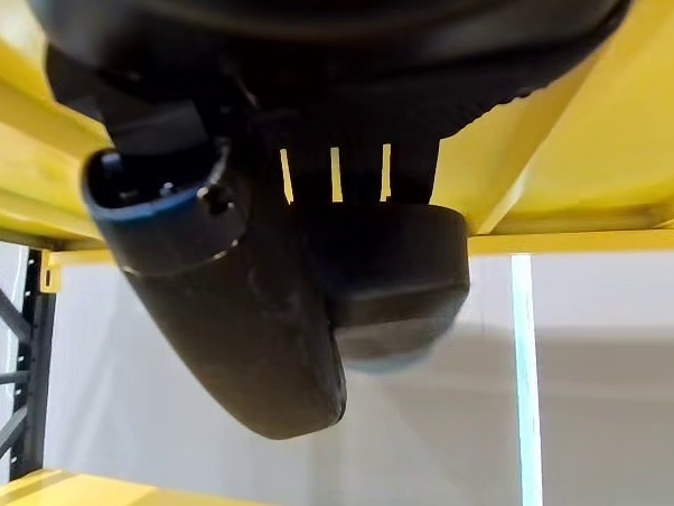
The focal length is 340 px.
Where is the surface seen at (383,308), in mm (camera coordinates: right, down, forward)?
(12, 14, 86)

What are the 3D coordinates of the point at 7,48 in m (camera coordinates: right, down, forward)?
(-0.090, -0.056, 0.090)

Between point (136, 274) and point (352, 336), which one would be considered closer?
point (136, 274)

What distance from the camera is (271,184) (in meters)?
0.060

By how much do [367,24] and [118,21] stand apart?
0.031 metres

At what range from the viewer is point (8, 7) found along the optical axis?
0.258ft

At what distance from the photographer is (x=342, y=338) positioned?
89 mm

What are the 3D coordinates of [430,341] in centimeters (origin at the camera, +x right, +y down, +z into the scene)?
(2.8, 2.7, 10.3)

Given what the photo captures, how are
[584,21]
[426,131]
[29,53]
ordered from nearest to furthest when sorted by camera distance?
[584,21]
[426,131]
[29,53]

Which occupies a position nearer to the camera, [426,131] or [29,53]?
[426,131]

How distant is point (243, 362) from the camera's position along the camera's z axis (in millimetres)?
66

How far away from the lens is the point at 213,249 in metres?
0.052

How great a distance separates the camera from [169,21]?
0.143 feet

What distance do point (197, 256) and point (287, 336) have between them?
0.93 inches

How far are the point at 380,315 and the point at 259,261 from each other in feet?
0.137

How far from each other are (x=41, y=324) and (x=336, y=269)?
88.5cm

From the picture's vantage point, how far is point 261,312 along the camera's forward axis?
6.0 cm

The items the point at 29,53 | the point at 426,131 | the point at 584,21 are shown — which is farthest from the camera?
the point at 29,53

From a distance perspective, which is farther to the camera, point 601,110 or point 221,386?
point 601,110

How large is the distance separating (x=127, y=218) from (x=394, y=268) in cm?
6.1

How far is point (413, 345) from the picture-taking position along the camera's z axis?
4.03 inches

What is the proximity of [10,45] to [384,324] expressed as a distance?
0.125m

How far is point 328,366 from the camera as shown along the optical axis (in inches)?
3.01
